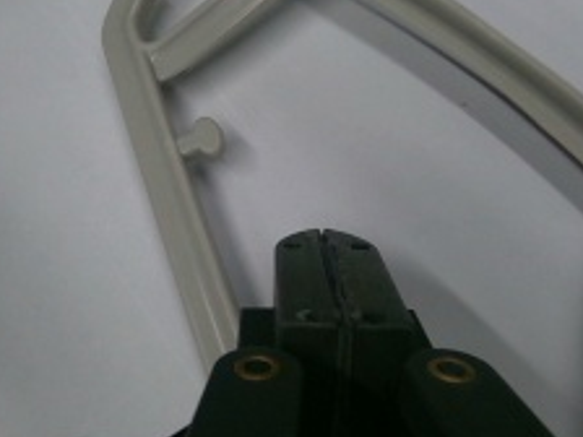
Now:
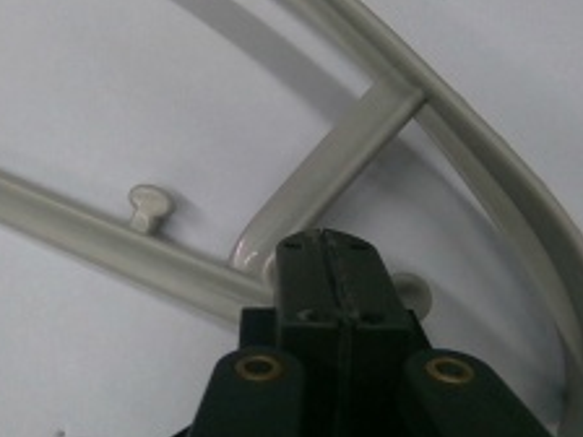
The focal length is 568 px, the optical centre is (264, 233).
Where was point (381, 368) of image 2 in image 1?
on the gripper
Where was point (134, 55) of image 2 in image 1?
out of view
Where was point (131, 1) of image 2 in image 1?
out of view
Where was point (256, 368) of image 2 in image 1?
on the gripper
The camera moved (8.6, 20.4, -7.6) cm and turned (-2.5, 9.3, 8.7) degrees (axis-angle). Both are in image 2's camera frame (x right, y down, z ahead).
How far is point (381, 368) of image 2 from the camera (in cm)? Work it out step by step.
In image 1: it moves with the camera, so can't triangulate
Depth ≈ 7.5 cm
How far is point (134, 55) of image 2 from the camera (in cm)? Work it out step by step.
In image 1: out of view, so can't triangulate
Depth ≈ 14.2 cm
